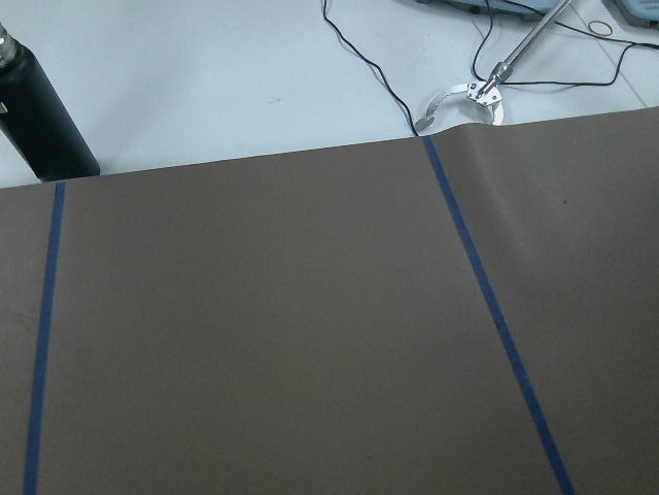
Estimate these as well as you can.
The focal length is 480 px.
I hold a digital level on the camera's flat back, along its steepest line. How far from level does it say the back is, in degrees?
approximately 30 degrees

